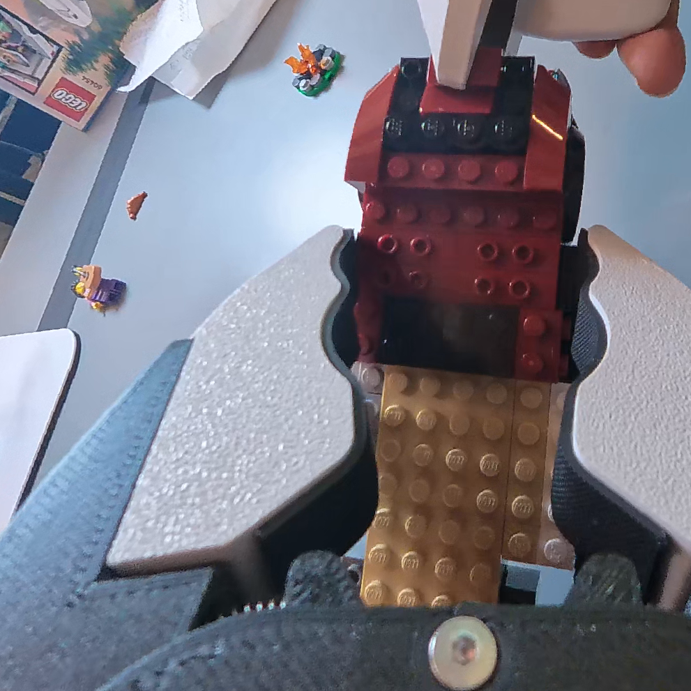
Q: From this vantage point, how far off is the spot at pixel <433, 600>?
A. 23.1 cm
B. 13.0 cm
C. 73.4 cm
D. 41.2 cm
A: B. 13.0 cm
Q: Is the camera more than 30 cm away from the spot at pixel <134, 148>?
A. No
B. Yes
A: B. Yes
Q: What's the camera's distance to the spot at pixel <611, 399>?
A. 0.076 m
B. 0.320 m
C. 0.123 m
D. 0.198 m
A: A. 0.076 m
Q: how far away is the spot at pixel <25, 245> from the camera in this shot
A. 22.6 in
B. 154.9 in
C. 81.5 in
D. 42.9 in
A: A. 22.6 in
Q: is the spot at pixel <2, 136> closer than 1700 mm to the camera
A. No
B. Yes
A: A. No
